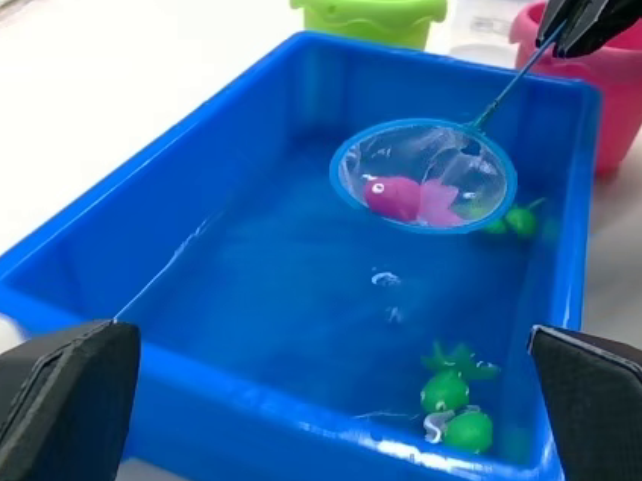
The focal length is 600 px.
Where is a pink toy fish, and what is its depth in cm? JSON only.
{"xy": [405, 201], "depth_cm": 20.6}
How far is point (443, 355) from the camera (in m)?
0.26
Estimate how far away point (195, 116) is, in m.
0.29
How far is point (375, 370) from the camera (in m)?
0.26
